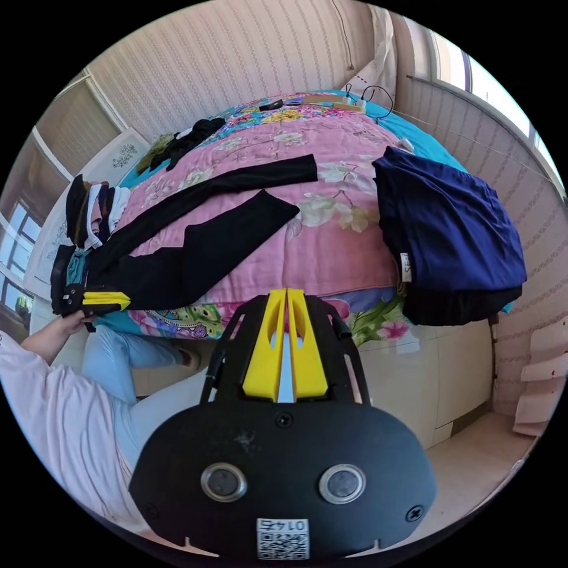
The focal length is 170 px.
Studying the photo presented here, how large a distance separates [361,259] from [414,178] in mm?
127

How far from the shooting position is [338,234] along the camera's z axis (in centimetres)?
22.9

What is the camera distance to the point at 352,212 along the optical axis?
0.236 metres

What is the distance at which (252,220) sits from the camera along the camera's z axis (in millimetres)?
260

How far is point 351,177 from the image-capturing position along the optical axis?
0.267m

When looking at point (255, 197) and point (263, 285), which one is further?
point (255, 197)

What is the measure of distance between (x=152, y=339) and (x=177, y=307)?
46.7cm

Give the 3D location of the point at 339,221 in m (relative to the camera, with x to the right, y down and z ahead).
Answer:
(0.084, -0.105, 0.235)

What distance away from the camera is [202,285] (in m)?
0.248

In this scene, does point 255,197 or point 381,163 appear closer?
point 381,163

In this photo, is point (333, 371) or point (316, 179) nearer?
point (333, 371)

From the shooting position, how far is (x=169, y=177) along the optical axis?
1.577ft

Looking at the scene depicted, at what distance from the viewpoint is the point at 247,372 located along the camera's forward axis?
64 millimetres

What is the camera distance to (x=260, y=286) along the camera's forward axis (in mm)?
236

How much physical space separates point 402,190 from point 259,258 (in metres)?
0.216

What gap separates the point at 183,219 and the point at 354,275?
383 millimetres

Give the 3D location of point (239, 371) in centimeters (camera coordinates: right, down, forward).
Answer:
(-1.9, 3.4, 6.4)
